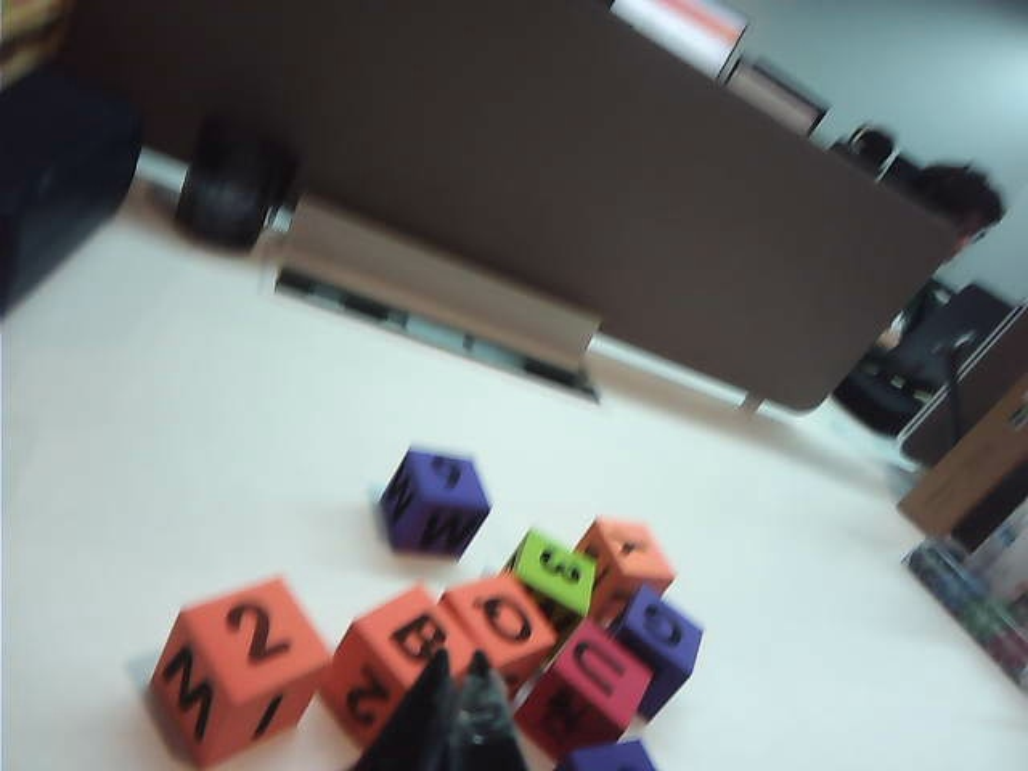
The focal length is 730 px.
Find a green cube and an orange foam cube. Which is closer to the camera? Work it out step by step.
Green cube: at (558, 577), depth ≈ 46.1 cm
Orange foam cube: at (493, 609), depth ≈ 41.0 cm
Compare the depths: 41.0 < 46.1
Answer: orange foam cube
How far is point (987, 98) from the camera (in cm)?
291.2
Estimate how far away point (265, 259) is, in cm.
70.9
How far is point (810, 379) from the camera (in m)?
1.052
